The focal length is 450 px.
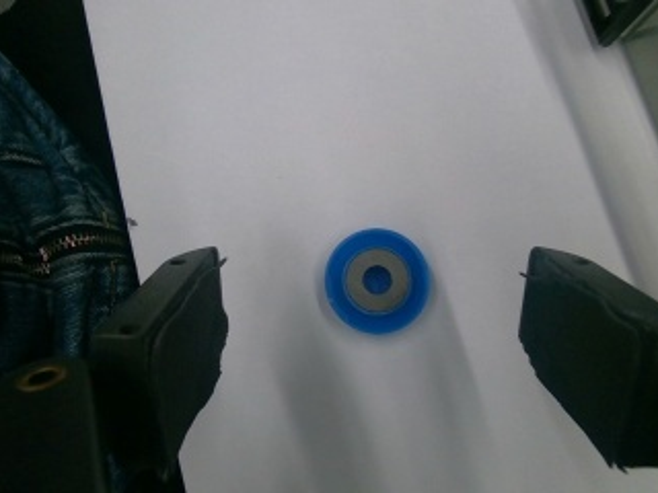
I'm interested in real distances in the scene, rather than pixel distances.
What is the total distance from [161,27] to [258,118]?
4.6cm

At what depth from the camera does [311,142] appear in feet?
0.46

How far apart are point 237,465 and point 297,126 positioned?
0.10 meters

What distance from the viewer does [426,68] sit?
5.53 inches

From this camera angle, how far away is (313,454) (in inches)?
4.96

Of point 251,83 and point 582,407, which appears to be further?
point 251,83

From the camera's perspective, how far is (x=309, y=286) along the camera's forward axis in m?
0.13

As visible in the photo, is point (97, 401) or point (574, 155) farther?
point (574, 155)

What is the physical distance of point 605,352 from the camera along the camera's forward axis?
6.8cm

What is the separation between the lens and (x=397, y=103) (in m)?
0.14

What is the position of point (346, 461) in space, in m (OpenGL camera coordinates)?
(0.005, -0.060, -0.125)

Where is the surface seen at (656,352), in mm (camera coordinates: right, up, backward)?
(44, -14, -60)

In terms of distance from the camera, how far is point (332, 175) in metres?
0.14

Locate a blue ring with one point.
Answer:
[377, 280]

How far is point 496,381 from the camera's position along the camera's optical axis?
0.414 ft

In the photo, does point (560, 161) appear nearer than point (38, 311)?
Yes

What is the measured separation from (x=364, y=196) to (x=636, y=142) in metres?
0.08

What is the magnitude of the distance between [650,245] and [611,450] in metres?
0.09
